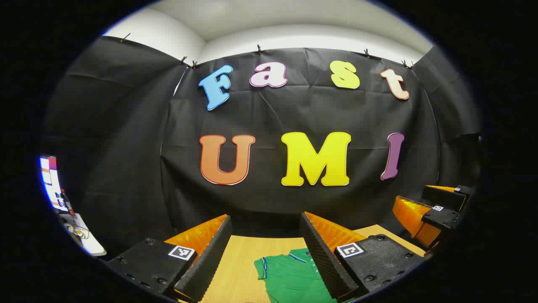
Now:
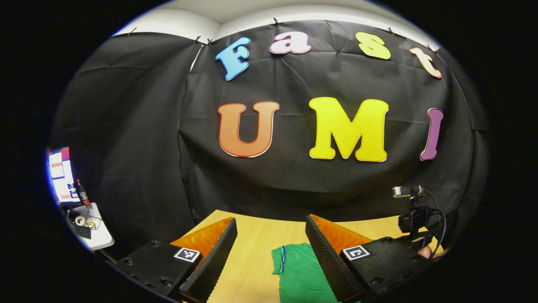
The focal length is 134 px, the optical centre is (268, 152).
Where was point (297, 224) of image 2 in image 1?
[274, 240]
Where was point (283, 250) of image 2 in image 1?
[264, 260]
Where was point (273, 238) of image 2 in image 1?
[254, 252]
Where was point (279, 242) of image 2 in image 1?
[260, 254]
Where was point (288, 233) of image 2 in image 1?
[266, 247]
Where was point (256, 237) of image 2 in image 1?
[239, 252]
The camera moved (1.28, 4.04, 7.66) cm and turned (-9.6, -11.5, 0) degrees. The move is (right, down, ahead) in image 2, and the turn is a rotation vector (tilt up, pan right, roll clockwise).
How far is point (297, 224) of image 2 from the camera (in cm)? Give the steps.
In image 1: (274, 240)
Lens distortion: too large to triangulate
Depth by eye ≈ 47.7 cm
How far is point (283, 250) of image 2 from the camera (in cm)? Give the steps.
In image 1: (264, 260)
Lens distortion: too large to triangulate
Depth by eye ≈ 33.2 cm
